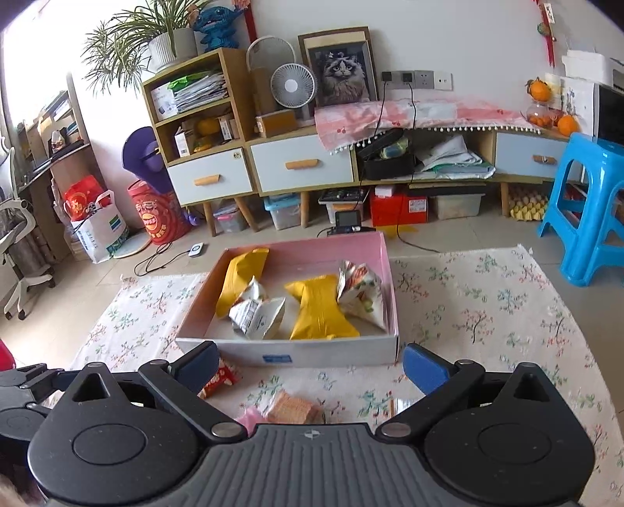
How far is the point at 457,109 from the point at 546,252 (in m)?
0.623

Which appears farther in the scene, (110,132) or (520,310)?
(110,132)

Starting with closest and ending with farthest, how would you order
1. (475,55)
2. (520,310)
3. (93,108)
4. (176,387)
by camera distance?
(176,387) < (520,310) < (475,55) < (93,108)

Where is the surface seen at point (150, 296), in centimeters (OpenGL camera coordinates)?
(-29.8, -3.8, -47.2)

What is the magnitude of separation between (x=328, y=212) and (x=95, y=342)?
0.976m

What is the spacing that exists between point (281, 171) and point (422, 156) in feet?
1.753

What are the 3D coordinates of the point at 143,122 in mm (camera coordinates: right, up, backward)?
(-890, 802, -1168)

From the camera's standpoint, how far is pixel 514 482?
0.105ft

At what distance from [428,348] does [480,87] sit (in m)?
1.235

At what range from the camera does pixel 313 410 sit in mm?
245

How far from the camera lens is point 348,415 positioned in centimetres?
25.2

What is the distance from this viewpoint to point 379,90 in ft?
3.295

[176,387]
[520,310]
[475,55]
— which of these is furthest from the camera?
[475,55]

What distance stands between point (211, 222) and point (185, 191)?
204 millimetres

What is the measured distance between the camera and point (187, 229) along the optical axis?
1.409 m

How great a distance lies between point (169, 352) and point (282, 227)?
3.078 ft

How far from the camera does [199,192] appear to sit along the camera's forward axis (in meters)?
1.123

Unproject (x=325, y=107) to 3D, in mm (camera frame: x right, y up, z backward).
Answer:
(49, 666, -1012)

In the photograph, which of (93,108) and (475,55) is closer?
(475,55)

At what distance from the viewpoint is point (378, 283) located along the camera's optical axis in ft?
1.043

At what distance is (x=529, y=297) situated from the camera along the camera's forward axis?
0.313m

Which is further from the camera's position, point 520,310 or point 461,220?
point 461,220

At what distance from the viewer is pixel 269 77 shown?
929 millimetres
